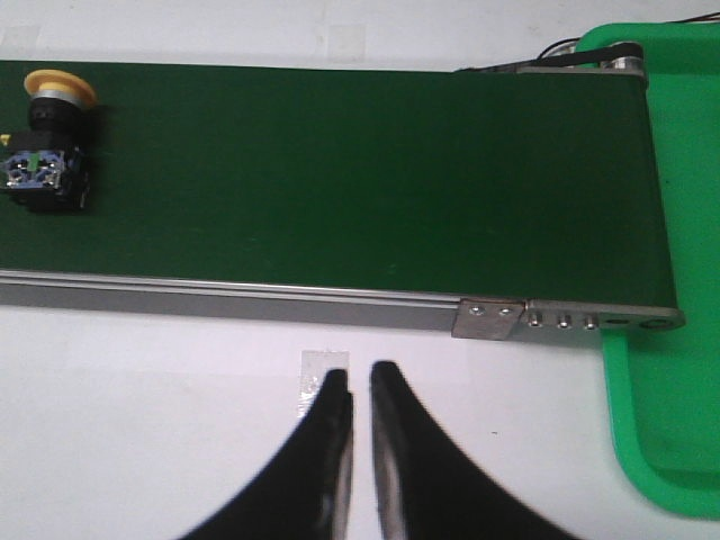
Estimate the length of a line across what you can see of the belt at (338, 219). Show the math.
Actual size ≈ 16.2 cm
Edge pixels: (333, 71), (342, 323)
Size in the image = √((342 − 333)² + (323 − 71)²) = 252 px
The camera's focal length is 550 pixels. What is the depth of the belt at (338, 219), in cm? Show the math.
Distance = focal length × actual size ÷ size in the image = 550 × 16.2 ÷ 252 = 35.4 cm
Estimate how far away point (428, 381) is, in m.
0.346
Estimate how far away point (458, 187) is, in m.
0.319
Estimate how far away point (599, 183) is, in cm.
31.5
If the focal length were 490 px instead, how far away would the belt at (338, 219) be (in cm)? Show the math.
Distance = focal length × actual size ÷ size in the image = 490 × 16.2 ÷ 252 = 31.5 cm
